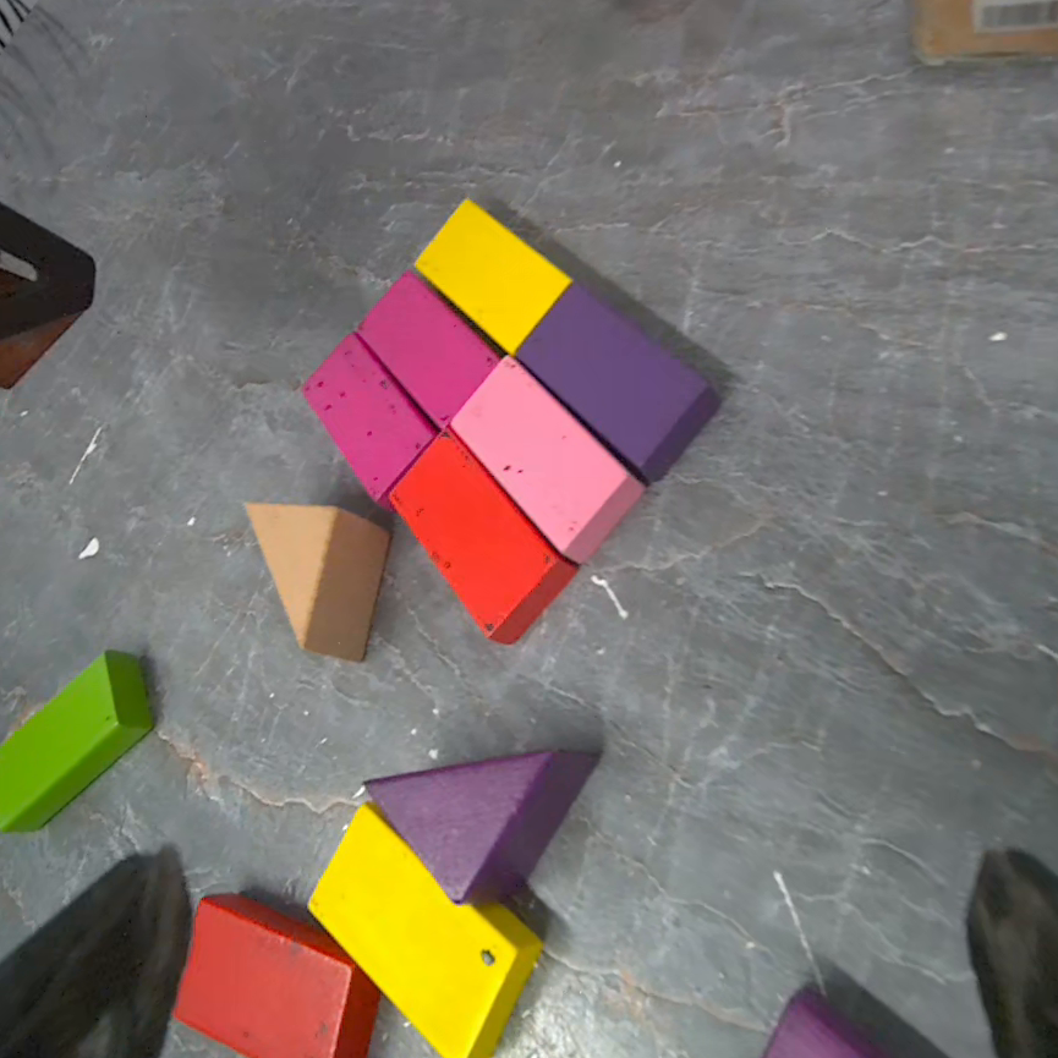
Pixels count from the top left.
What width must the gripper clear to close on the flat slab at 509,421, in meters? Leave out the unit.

0.030

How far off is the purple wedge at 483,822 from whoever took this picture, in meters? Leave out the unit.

0.199

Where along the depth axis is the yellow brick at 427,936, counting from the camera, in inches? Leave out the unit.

8.3

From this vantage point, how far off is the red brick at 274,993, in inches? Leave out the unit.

8.8

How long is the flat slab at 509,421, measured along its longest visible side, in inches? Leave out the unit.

2.4

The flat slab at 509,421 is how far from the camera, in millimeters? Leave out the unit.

254

